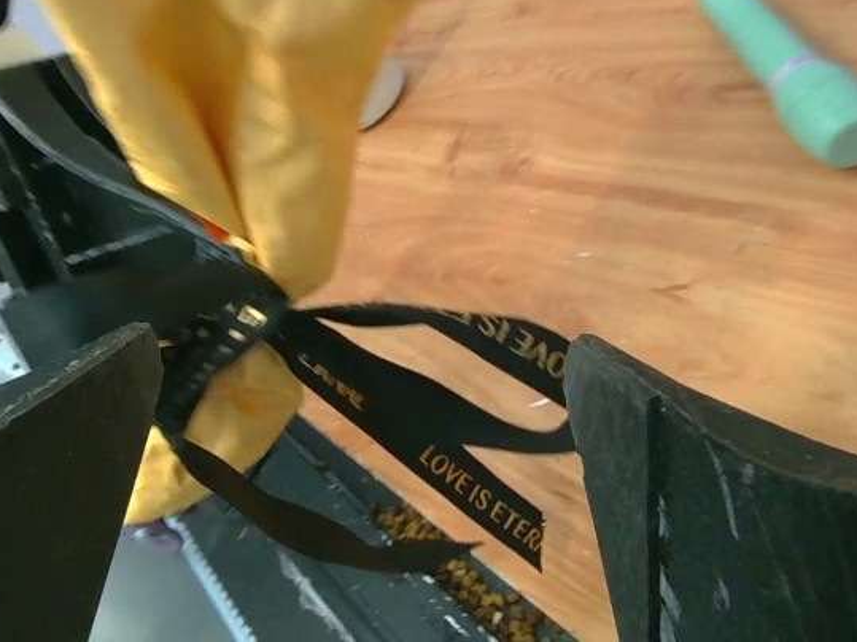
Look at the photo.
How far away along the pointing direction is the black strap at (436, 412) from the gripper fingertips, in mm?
48 millimetres
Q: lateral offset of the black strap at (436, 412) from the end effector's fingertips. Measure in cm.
2.6 centimetres to the right
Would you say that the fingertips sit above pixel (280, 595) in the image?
yes
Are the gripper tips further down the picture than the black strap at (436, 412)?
no
